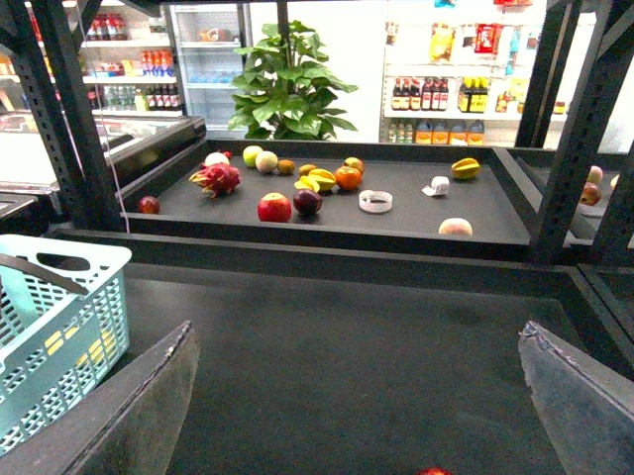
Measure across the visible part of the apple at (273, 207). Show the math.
Physical span: about 8.9 cm
Edges: (258, 207), (290, 207)
Span in the image = 290 - 258 = 32 px
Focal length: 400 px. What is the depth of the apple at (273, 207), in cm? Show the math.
Depth = focal length * physical span / span in the image = 400 * 8.9 / 32 = 111.2 cm
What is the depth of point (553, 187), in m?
0.732
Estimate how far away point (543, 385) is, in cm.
8.8
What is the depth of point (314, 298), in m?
0.813
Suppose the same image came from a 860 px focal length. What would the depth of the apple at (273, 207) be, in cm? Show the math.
Depth = focal length * physical span / span in the image = 860 * 8.9 / 32 = 239.2 cm
